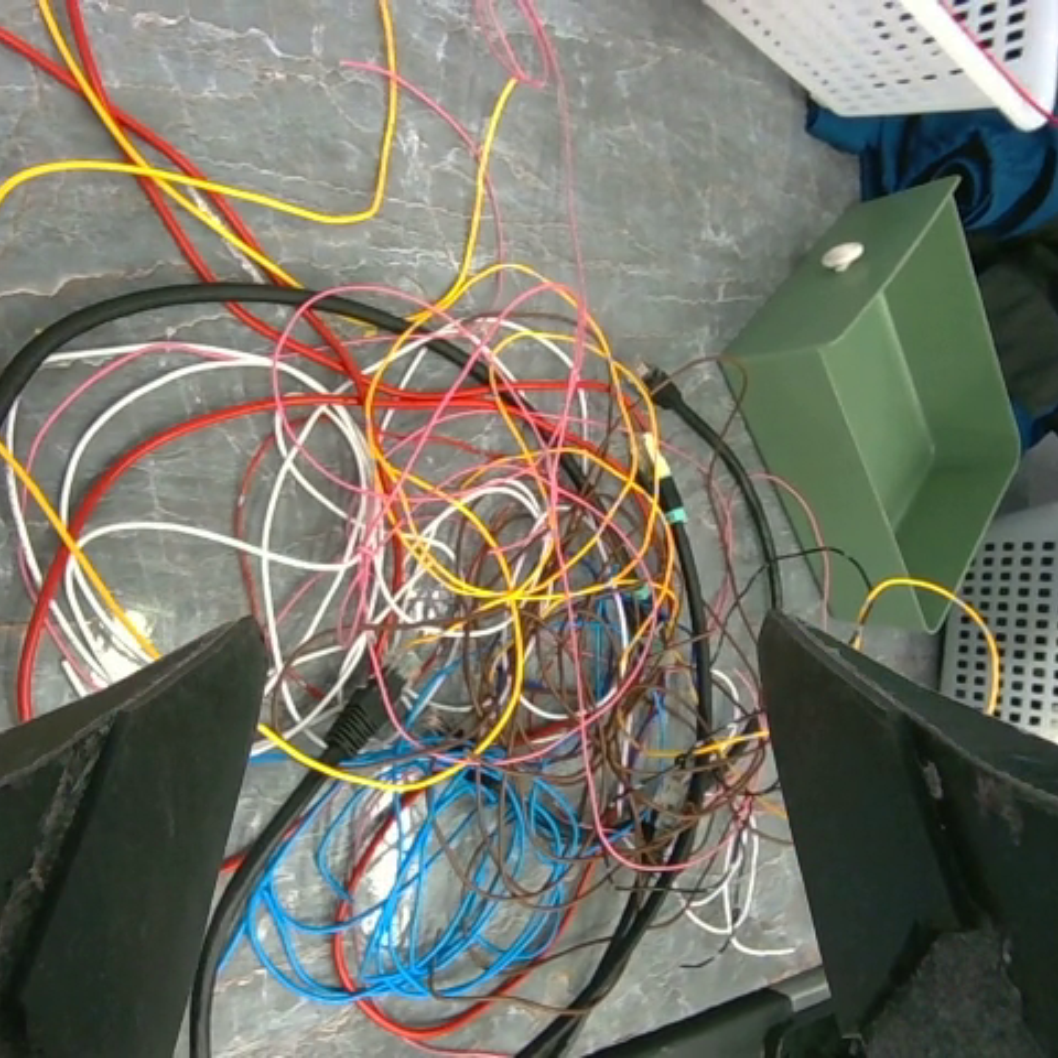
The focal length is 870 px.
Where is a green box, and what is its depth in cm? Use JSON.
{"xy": [867, 375], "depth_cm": 54.9}
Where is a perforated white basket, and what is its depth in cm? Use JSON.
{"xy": [871, 56], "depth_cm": 41.6}
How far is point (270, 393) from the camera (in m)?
0.28
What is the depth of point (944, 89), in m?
0.42
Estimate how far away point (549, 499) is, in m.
0.35
